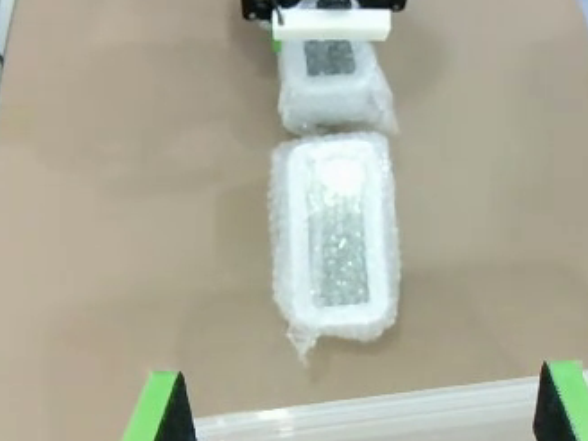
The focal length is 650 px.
From the camera's point of view, which is nearer: point (488, 45) or point (149, 311)?
Answer:
point (149, 311)
Give the depth of point (339, 49) relative to the camera.
Answer:
53 centimetres
If I'm looking through this camera, how far away is point (13, 373)?
Answer:
50 centimetres
How far back from the lens is point (520, 285)?
Answer:
50 centimetres
